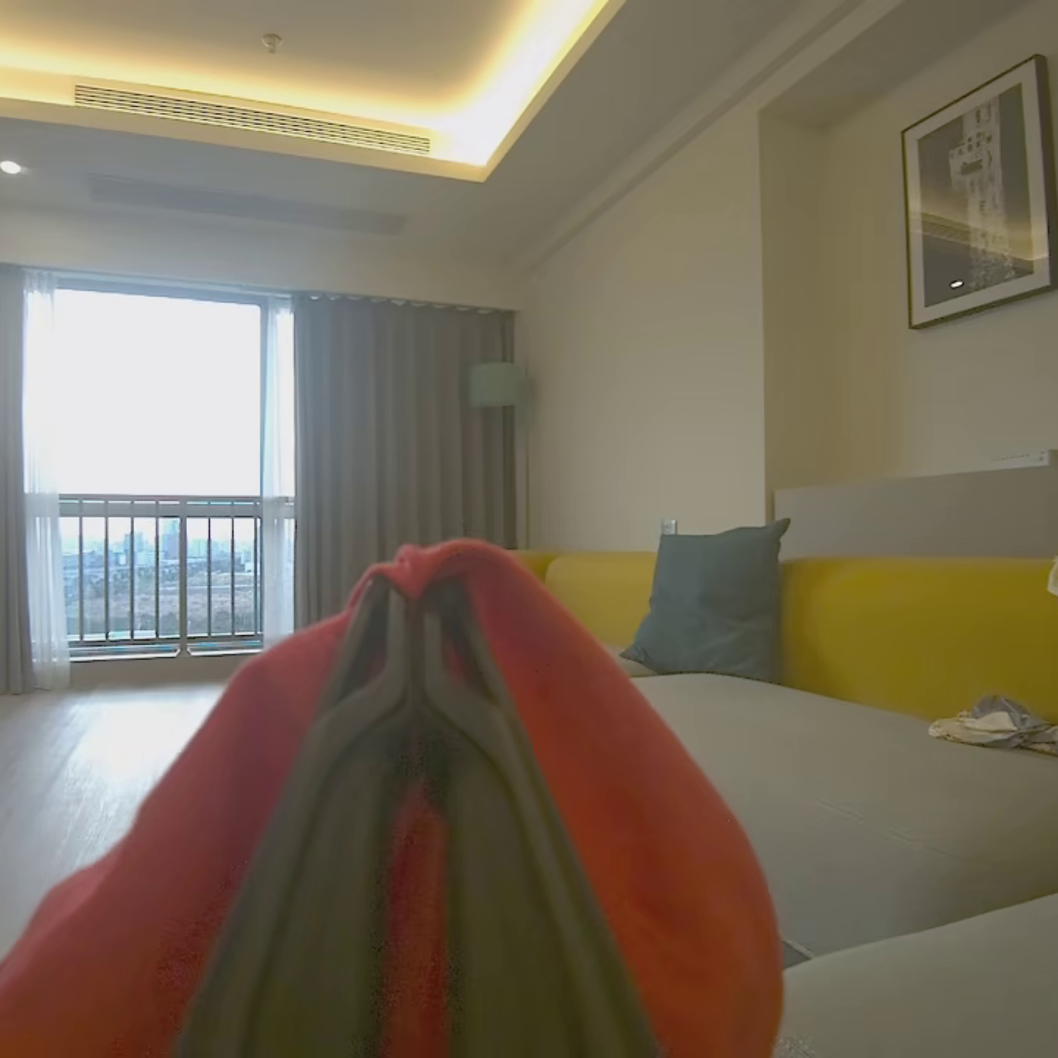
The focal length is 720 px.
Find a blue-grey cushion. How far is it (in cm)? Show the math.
Position in the image: (710, 626)
Edges: (651, 591), (779, 600)
Apparent size = √((779 - 651)² + (600 - 591)²) = 128 px
Real size ≈ 35.7 cm
Depth = focal length · real size / apparent size = 720 · 35.7 / 128 = 200.8 cm
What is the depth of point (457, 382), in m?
3.849
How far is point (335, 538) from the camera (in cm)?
362.7
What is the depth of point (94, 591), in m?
3.385
